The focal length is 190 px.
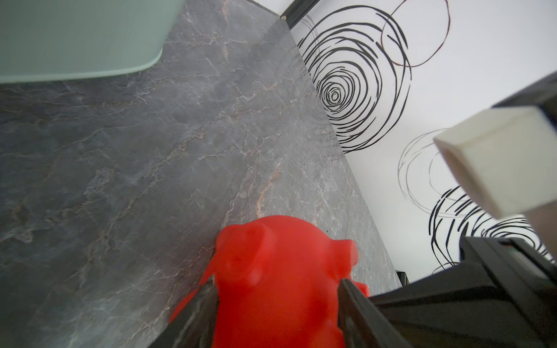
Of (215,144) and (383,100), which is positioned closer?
(215,144)

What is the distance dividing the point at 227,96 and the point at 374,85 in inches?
15.16

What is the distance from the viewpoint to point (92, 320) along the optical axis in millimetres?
106

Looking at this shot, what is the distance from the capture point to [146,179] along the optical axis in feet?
0.478

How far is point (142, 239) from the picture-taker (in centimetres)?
13.3

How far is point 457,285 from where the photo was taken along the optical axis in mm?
93

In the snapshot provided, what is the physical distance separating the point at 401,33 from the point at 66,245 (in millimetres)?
577

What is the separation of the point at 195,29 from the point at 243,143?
0.138m

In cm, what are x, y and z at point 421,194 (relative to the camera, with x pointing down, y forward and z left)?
(4.3, 48.1, -35.7)

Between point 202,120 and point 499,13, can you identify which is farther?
point 499,13

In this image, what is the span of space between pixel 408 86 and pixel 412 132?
3.79 inches

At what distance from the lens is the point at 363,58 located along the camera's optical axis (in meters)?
0.457

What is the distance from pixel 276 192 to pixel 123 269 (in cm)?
16.5

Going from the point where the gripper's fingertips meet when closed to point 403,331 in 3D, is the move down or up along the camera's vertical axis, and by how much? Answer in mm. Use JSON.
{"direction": "down", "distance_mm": 19}

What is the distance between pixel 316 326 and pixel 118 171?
0.151 meters

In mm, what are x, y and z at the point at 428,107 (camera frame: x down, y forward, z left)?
(-139, 423, -330)

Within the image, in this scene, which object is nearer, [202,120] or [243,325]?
[243,325]

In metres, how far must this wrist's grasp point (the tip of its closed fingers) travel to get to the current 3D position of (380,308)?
0.060

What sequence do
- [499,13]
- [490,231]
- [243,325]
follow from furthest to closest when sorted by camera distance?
[490,231] → [499,13] → [243,325]

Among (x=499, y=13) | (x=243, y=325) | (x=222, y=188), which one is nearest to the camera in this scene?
(x=243, y=325)

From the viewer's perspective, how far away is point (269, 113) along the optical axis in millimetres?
294

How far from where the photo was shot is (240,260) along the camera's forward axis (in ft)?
0.334

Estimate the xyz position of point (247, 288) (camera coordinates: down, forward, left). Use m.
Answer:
(0.051, 0.094, 0.014)

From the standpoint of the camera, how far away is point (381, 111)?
0.471 meters

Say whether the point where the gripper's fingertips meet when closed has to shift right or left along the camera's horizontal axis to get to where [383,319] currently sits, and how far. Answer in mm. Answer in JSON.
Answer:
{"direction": "right", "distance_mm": 36}

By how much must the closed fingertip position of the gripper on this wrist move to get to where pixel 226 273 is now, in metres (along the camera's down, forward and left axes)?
(-0.003, 0.006, 0.026)

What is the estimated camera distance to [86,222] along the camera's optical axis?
11.5 cm
